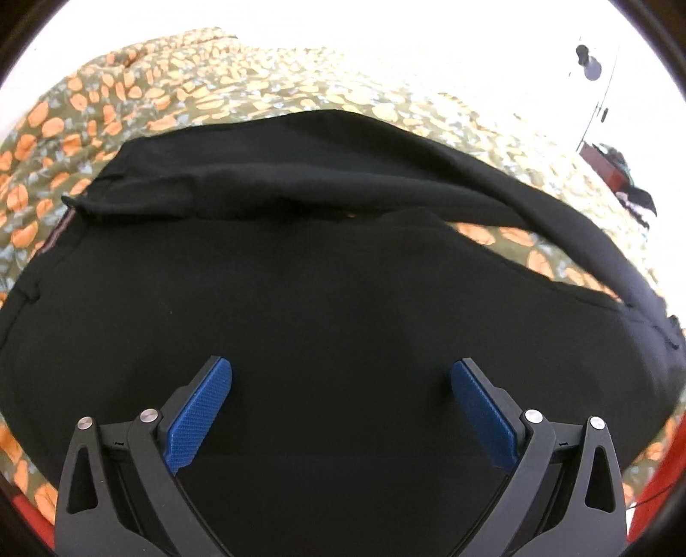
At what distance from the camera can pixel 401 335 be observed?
123 millimetres

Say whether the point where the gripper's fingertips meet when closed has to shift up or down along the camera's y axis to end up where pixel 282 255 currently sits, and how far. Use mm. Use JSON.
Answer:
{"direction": "up", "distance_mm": 51}

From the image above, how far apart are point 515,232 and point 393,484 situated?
237 millimetres

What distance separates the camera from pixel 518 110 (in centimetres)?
94.9

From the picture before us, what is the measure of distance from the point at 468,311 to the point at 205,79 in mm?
754

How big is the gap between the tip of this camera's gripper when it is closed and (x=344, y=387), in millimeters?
26

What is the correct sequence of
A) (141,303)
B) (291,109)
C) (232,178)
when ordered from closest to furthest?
(141,303) < (232,178) < (291,109)

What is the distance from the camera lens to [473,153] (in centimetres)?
33.0

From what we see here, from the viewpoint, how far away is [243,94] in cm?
39.7

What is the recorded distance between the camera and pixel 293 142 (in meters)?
0.250

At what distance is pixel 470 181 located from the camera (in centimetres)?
22.4

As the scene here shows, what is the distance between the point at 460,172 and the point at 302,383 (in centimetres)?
23.7

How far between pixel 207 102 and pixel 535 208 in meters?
0.537

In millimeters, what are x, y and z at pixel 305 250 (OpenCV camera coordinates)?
(-19, -18, 148)

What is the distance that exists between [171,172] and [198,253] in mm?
129

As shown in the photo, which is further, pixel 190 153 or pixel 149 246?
pixel 190 153

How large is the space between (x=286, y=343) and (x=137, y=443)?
0.077 meters

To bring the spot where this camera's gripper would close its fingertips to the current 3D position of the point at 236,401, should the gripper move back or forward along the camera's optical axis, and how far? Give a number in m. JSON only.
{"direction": "back", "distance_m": 0.033}

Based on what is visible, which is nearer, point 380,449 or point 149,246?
point 380,449

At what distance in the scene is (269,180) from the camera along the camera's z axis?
6.47 inches

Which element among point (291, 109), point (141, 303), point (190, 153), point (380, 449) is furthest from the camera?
point (291, 109)

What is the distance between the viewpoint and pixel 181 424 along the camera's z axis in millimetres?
62

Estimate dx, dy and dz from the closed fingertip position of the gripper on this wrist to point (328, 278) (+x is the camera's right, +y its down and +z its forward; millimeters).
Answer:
(-5, -37, 8)

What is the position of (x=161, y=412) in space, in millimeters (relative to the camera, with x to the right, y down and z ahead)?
(-56, 41, 62)

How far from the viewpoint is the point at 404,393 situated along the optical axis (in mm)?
107

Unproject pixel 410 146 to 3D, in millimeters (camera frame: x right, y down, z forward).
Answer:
(73, -140, 237)

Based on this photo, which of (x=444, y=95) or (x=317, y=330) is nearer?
(x=317, y=330)
